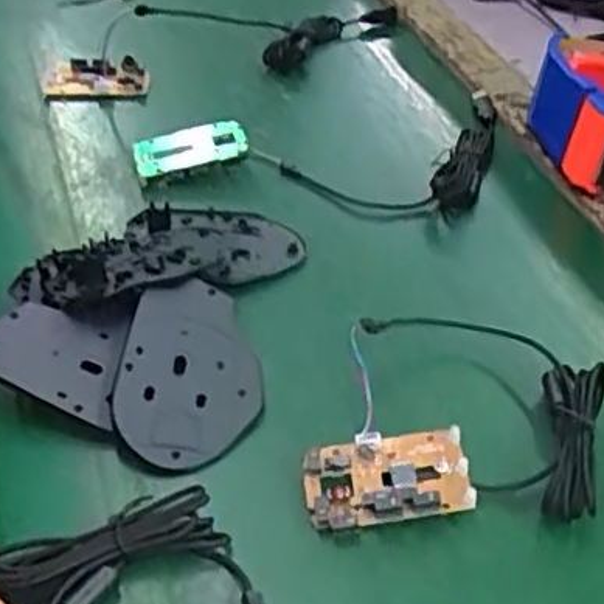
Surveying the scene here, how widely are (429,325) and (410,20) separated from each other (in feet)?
1.65

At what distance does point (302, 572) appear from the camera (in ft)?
1.36

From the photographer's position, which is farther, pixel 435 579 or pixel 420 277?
pixel 420 277

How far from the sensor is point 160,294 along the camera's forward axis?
510 millimetres

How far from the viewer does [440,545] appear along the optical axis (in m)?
0.42

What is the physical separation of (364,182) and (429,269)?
0.371 ft

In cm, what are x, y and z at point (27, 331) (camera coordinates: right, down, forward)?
(-14.5, 1.6, 49.4)

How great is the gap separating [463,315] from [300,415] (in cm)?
11.7

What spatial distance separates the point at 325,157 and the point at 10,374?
312mm

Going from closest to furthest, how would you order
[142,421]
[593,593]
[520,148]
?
[593,593] → [142,421] → [520,148]

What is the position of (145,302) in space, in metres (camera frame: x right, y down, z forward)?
(-0.085, 0.000, 0.503)

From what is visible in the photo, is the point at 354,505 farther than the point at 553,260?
No

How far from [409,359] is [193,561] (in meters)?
0.18

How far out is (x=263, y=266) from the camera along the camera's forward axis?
58.3cm

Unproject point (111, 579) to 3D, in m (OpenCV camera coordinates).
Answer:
(-0.082, 0.120, 0.397)

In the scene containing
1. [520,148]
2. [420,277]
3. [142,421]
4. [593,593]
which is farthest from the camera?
[520,148]

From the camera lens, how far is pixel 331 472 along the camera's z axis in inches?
17.43

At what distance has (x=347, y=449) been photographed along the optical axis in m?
0.45

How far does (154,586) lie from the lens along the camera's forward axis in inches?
16.04

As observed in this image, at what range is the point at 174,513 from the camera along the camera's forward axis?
423mm

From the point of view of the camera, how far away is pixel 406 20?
916mm

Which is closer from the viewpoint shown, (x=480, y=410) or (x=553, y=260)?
(x=480, y=410)

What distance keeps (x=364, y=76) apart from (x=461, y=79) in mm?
88
